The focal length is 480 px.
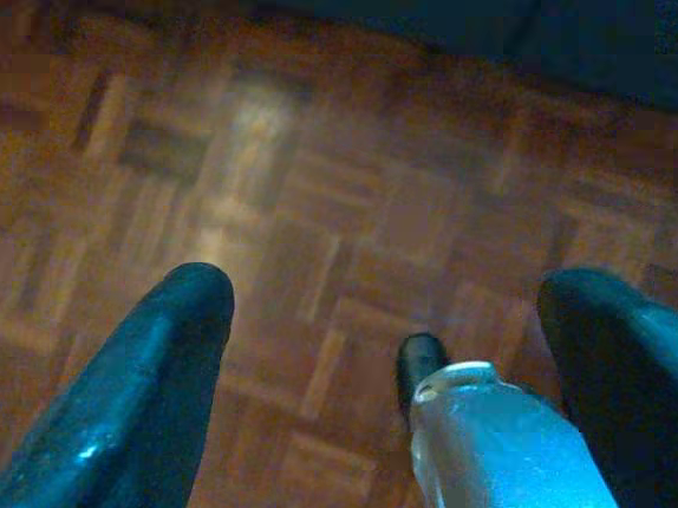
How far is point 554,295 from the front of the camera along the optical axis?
9.6 centimetres

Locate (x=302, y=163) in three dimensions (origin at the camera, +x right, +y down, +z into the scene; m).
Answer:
(-0.051, -0.128, 0.676)

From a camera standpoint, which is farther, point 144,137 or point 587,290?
point 144,137

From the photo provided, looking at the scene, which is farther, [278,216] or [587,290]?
[278,216]

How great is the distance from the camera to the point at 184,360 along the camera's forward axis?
72mm

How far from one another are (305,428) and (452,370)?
0.391 m

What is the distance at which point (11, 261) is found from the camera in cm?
70.9

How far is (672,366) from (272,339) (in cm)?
63.0

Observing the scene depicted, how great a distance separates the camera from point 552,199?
641 millimetres

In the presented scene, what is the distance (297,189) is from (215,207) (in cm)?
11.9

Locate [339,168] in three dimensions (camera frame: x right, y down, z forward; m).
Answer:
(0.000, -0.120, 0.671)

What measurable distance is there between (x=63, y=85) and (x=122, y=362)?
32.03 inches

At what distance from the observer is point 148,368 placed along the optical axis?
0.064 metres

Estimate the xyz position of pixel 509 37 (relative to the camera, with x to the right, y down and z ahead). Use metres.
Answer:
(0.212, -0.270, 0.584)

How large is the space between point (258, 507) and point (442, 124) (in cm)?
59.1

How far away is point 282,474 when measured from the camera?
65.3 centimetres

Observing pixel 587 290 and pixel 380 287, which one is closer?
pixel 587 290

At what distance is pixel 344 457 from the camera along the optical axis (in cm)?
64.6

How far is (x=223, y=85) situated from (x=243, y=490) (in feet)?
1.894

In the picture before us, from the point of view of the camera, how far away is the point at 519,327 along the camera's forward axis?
63.3cm

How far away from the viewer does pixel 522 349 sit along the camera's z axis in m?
0.632
